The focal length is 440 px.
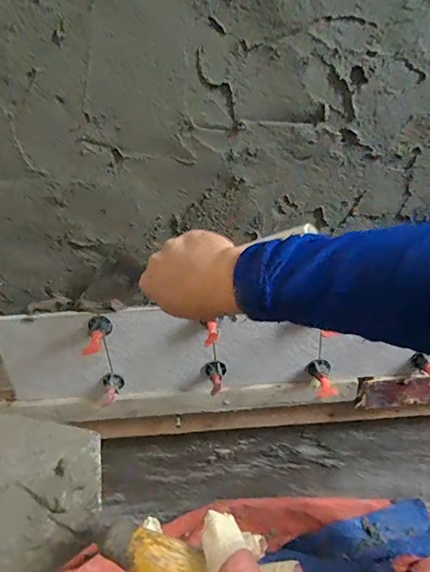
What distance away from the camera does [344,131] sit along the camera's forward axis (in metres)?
0.491

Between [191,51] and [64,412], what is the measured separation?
0.523 meters

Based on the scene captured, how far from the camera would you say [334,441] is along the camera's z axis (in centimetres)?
77.7

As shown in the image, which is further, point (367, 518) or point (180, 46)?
point (367, 518)

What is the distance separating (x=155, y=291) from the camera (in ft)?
1.390

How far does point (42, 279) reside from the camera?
0.577 m

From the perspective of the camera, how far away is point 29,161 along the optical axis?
496 millimetres

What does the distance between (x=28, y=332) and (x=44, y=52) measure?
35.1cm

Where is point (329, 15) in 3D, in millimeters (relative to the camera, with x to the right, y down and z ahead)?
(114, -270, 436)

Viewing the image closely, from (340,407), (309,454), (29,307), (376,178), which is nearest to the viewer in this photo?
(376,178)

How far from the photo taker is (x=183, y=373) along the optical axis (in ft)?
2.111

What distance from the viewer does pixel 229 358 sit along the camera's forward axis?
24.82 inches

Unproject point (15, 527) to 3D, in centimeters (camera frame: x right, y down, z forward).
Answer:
(-12.6, 15.3, 27.7)

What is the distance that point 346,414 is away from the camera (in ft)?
2.304

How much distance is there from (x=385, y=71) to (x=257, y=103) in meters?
0.138

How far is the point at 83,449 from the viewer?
30.9 cm

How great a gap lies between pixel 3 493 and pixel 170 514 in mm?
674

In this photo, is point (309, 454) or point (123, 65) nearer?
point (123, 65)

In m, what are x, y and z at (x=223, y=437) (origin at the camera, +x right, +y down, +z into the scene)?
(0.015, 0.261, 0.755)

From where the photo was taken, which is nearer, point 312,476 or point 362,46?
point 362,46

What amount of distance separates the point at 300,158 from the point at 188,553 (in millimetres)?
413

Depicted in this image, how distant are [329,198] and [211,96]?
0.184m

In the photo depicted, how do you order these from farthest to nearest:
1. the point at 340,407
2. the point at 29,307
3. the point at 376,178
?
the point at 340,407
the point at 29,307
the point at 376,178
